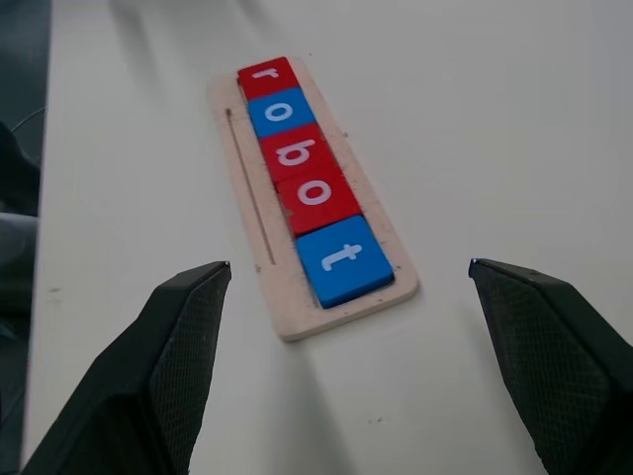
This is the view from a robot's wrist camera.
[INFO] pixel (159, 114) depth: 8.6in
[INFO] the pale tray at pixel (260, 258) camera distance: 6.4in
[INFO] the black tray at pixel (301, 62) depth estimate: black tray not visible
